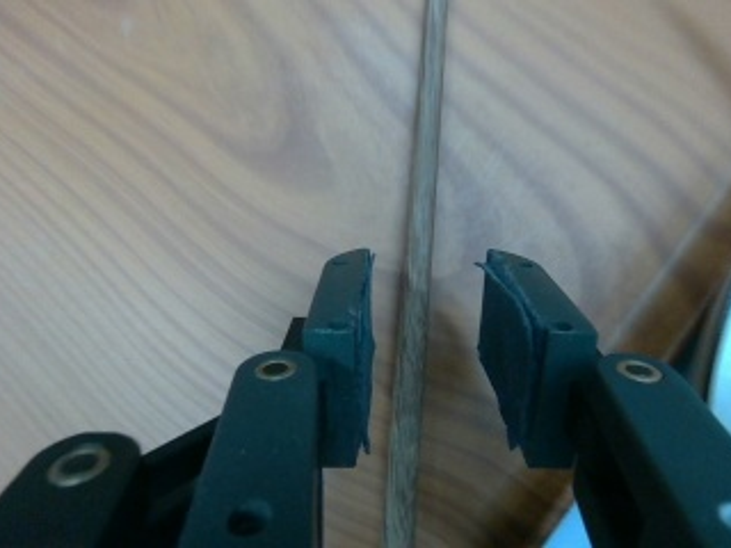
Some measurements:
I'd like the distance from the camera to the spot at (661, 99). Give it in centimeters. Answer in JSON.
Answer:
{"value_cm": 12.8}
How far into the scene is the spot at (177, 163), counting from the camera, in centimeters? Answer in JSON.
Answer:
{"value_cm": 12.8}
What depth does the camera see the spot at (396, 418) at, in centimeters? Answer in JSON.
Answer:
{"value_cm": 11.4}
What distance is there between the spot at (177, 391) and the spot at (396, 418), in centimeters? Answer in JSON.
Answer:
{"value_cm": 5.1}
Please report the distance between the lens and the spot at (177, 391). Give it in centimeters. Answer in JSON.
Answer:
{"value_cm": 11.7}
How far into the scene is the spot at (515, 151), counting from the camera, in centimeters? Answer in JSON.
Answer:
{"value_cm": 12.6}
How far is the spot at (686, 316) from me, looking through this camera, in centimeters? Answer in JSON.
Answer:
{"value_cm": 11.0}
